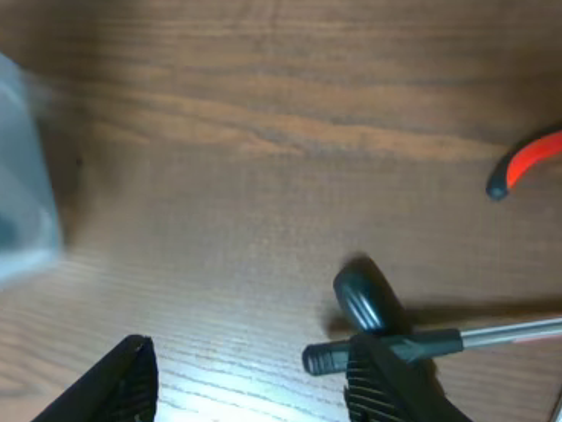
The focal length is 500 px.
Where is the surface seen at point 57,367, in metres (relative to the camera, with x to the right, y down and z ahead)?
(-0.155, 0.108, 0.335)

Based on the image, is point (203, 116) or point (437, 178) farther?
point (203, 116)

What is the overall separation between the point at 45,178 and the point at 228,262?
0.502 ft

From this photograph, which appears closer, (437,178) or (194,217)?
(437,178)

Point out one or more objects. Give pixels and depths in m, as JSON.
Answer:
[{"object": "hammer", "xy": [523, 331], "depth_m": 0.262}]

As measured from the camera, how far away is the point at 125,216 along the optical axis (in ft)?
1.10

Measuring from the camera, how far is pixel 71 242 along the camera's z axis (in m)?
0.34

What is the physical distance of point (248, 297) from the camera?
31.3 centimetres

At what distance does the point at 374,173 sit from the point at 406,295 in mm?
74

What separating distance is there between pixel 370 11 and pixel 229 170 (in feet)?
0.44

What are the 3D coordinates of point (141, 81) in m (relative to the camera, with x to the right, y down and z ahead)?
(-0.100, -0.092, 0.342)

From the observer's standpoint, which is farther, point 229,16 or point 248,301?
point 229,16

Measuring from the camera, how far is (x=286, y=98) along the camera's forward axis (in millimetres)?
319

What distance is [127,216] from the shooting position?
334mm

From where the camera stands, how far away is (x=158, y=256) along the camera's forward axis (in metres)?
0.33

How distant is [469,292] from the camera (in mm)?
287

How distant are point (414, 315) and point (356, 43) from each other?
169mm

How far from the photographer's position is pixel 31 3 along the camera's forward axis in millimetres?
369
